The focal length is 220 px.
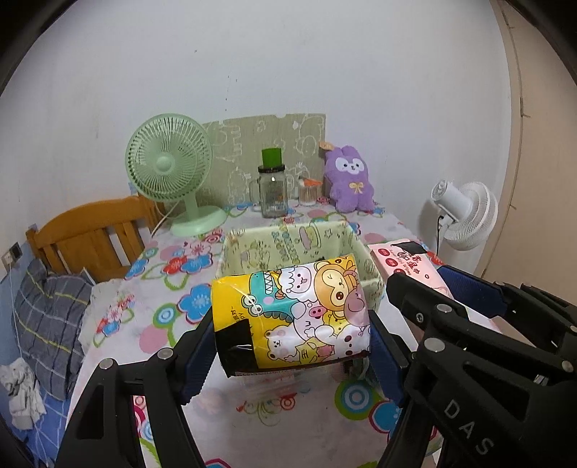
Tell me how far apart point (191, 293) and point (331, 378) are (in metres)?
0.276

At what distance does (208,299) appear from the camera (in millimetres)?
355

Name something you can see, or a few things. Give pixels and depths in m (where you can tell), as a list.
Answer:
- wooden headboard (93,230)
- purple plush bunny (350,176): 0.594 m
- pale green fabric box (252,252): 0.359 m
- yellow cartoon tissue pack (296,317): 0.097 m
- cotton-swab pot (310,193): 0.646 m
- green desk fan (169,169): 0.407 m

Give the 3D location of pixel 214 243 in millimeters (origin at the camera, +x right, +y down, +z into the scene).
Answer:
(-181, -18, 509)

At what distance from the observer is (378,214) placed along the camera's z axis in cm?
60.9

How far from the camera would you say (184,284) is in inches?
15.29

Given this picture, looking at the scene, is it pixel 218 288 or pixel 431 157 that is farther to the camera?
pixel 431 157

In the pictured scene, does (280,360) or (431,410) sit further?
(280,360)

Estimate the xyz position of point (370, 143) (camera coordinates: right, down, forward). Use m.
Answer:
(0.270, -0.369, 0.657)

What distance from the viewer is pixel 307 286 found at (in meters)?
0.100

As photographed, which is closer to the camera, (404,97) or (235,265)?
(235,265)

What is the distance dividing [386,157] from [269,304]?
30.64 inches

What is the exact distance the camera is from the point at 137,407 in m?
0.181

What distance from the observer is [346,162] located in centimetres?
60.7

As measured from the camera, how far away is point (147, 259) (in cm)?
46.4

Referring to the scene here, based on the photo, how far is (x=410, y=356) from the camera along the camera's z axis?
0.066m

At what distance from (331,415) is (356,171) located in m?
0.596

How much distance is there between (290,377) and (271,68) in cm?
74.0
